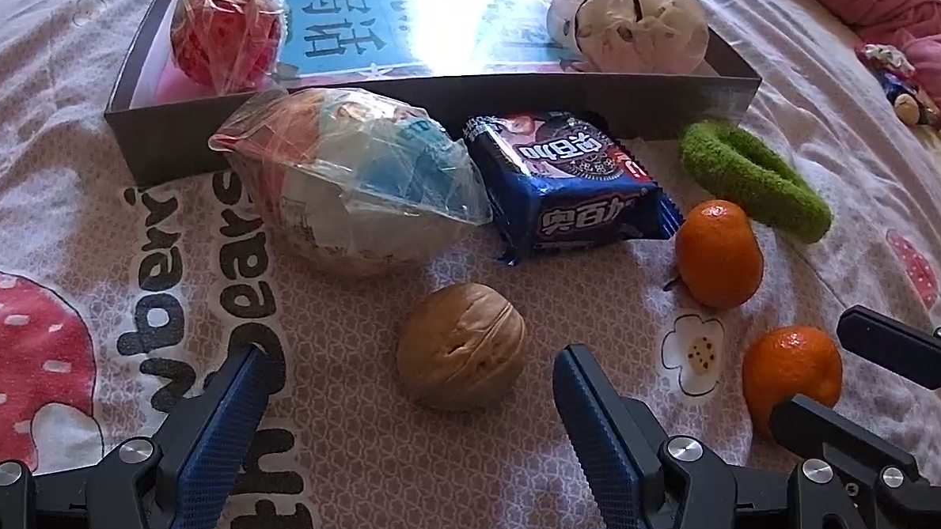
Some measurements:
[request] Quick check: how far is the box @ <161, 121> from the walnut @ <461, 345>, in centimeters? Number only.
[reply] 12.3
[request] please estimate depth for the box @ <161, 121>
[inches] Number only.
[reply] 5.9
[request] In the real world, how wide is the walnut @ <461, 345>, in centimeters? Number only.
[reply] 3.3
